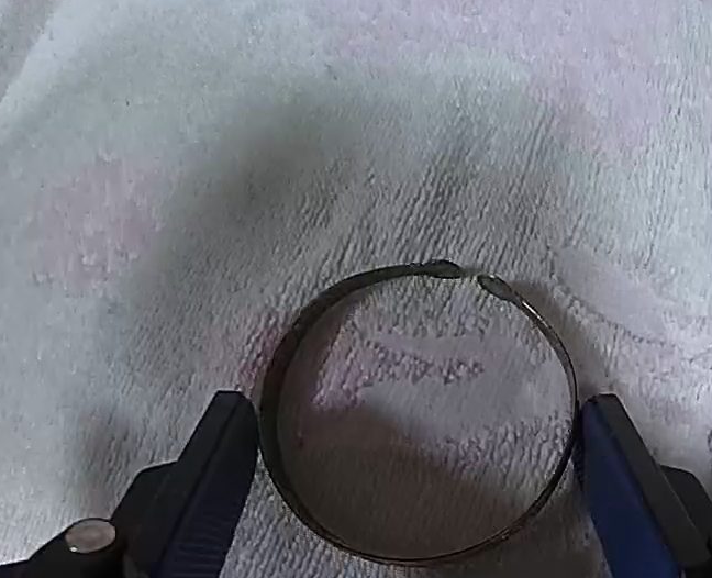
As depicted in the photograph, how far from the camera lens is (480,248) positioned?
143 mm

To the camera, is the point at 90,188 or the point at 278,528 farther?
the point at 90,188

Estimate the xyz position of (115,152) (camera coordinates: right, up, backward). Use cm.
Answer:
(-6.7, 3.7, -17.7)

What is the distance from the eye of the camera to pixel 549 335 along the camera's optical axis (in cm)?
13.2

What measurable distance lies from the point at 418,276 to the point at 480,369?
2.5cm

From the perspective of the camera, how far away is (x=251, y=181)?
0.533ft

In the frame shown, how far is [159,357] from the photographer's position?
0.146 meters

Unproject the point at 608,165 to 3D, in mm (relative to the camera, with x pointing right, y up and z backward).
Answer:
(58, 28, -147)

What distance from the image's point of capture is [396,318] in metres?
0.140

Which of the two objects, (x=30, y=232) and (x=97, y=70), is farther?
(x=97, y=70)

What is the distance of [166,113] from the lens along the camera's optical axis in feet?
0.588

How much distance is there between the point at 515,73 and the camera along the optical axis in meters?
0.162

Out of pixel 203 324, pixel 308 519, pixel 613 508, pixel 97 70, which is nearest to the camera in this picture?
pixel 613 508

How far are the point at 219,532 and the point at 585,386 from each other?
0.241 feet

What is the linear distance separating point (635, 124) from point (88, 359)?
5.59 inches

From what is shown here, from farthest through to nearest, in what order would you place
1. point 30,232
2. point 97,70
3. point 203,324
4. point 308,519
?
point 97,70 > point 30,232 > point 203,324 > point 308,519

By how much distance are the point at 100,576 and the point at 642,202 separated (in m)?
0.129

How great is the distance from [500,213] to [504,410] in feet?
0.147

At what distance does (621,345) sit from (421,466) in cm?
4.6

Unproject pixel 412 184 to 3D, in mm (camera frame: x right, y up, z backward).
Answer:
(13, 24, -153)

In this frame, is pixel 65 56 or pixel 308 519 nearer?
pixel 308 519

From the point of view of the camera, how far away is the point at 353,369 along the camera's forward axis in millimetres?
136

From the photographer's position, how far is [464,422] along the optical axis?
0.128 metres
